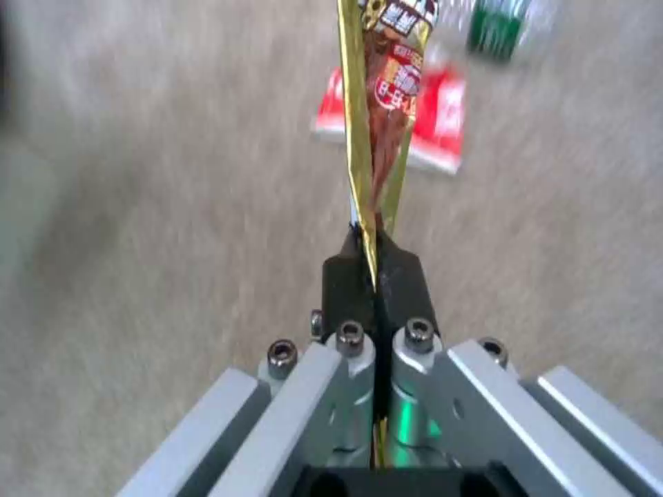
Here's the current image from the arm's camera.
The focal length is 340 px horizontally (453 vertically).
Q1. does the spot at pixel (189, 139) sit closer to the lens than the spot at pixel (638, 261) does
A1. No.

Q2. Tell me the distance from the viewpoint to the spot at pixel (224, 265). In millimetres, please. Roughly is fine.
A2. 329 millimeters.

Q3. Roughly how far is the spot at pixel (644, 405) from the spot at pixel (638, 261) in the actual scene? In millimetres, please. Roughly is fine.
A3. 100 millimeters.

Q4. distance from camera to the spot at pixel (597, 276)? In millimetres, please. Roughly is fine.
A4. 308 millimeters.

